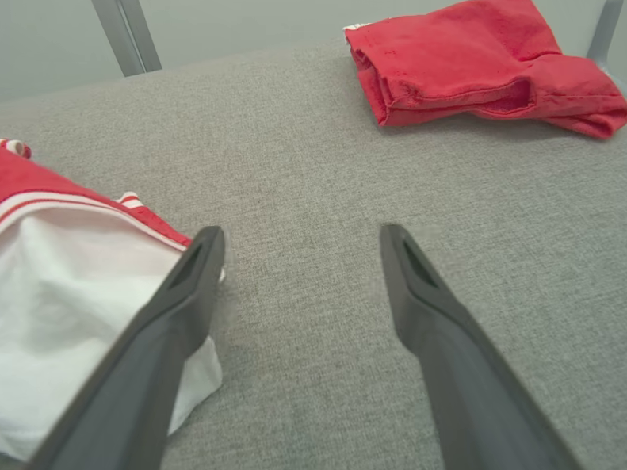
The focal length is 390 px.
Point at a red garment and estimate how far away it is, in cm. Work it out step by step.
Pixel: (468, 59)
Edge pixels: (352, 54), (599, 69)
Size in pixels = √((599 - 352)² + (69 - 54)²) = 247 px
Physical size ≈ 16.2 cm
Distance from the camera = focal length · physical size / size in pixels = 390 · 16.2 / 247 = 25.6 cm
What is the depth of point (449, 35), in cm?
26.5
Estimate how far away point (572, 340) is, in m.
0.155
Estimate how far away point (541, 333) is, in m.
0.159
